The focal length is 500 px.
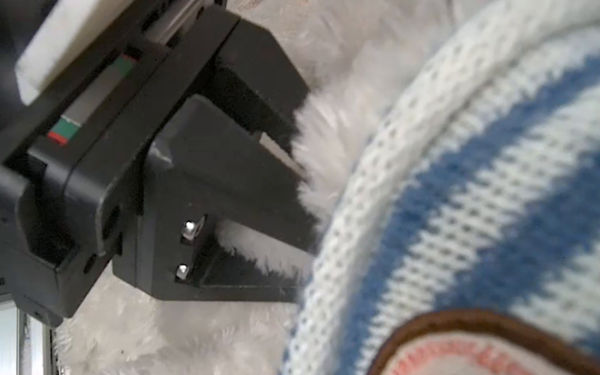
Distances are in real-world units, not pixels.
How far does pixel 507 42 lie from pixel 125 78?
0.259 ft

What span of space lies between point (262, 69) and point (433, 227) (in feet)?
0.248

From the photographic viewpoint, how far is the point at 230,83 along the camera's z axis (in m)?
0.128

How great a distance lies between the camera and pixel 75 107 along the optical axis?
10.5 cm

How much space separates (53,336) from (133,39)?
28.2 cm

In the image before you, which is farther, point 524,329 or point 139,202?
point 139,202

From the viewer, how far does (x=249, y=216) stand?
0.118m

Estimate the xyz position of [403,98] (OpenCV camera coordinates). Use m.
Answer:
(0.014, -0.012, 0.078)

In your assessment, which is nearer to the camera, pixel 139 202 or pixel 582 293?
pixel 582 293

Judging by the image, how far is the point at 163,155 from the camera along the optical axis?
0.106 m

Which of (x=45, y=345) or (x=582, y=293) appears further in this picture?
(x=45, y=345)

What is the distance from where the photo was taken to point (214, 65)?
0.423 ft

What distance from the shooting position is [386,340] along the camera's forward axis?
68mm

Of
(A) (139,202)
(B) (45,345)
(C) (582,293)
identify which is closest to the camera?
(C) (582,293)

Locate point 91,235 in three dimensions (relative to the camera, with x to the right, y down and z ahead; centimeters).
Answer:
(-4.5, 1.0, 10.1)

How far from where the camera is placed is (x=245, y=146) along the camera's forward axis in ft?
0.385

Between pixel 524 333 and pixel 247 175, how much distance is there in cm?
6.9

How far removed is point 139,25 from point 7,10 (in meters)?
0.034

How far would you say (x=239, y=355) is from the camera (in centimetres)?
13.7

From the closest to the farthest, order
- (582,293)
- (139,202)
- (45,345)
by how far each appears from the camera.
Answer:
(582,293)
(139,202)
(45,345)

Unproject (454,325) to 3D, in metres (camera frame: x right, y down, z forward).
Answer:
(0.018, 0.016, 0.064)

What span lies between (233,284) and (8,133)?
0.072 meters

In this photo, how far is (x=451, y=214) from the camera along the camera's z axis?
68 mm
